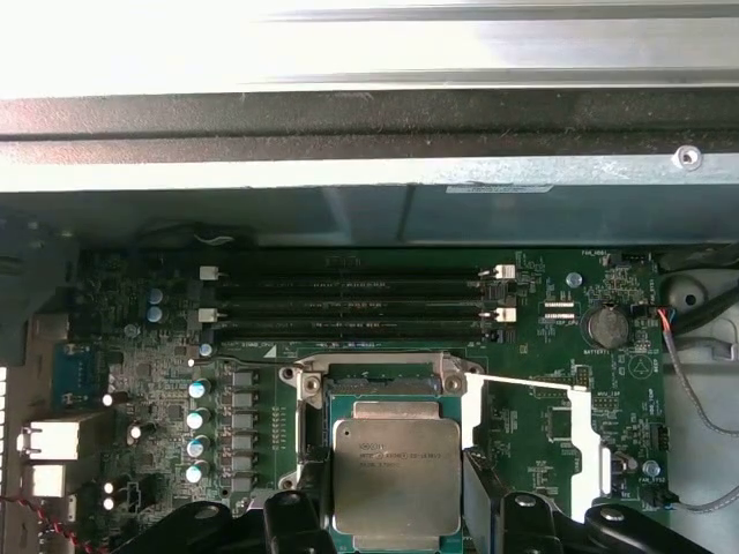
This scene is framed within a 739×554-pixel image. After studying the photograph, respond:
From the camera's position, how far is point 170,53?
0.263 meters

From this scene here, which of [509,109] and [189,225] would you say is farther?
[189,225]

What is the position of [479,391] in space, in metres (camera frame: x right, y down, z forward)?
(0.053, 0.052, 0.218)

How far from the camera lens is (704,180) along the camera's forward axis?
86 millimetres

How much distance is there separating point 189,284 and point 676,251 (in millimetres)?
245

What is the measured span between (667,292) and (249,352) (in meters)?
0.227

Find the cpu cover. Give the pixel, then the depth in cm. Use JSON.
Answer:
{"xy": [591, 439], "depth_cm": 17.8}

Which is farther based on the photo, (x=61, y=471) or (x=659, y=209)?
(x=61, y=471)

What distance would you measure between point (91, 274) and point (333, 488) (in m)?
0.178

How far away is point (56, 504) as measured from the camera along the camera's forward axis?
213 millimetres

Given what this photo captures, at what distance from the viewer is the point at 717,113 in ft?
0.280

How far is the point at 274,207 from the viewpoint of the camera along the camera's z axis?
0.563 feet

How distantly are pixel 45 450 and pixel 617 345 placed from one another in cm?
27.3

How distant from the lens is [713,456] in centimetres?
23.9

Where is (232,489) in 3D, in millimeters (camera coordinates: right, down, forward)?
(-67, 102, 223)

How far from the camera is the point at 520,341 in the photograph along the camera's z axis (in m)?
0.232

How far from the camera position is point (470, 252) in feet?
0.768

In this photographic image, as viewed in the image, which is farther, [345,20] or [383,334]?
[345,20]
